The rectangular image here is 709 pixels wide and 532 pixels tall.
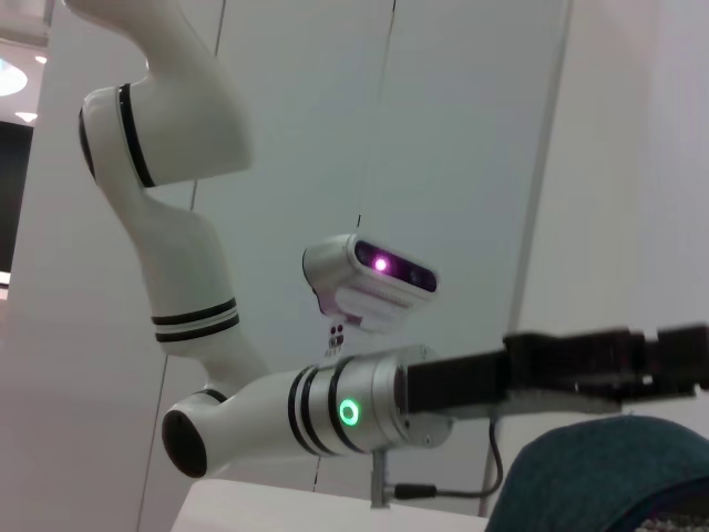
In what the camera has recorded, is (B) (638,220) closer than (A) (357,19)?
Yes

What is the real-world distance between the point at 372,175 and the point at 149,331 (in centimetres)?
61.9

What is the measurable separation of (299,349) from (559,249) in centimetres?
60.8

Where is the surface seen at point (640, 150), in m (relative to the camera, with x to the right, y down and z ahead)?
(0.436, -0.186, 1.056)

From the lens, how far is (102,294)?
1523mm

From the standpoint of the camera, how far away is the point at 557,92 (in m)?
1.50

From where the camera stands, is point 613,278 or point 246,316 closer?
point 613,278

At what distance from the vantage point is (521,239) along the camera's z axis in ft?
4.98

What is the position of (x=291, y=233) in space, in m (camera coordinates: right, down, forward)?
(-0.159, -0.082, 1.524)

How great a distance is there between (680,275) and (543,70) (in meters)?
0.76

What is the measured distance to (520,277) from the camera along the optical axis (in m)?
1.51

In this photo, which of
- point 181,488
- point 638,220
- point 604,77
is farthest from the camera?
point 181,488

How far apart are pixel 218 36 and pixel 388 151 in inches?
18.13

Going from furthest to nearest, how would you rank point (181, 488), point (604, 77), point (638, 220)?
point (181, 488), point (604, 77), point (638, 220)

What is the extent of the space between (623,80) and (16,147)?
6.713 feet

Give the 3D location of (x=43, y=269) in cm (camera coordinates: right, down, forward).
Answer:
(-71.4, 0.2, 152.1)

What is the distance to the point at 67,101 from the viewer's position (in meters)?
1.52

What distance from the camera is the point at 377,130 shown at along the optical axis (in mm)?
1523

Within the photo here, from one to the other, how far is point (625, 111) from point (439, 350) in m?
0.64

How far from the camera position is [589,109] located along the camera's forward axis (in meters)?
1.32

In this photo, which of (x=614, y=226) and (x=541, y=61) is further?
(x=541, y=61)

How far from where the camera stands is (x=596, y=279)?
1.18 meters

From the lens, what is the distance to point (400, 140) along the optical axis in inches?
59.95
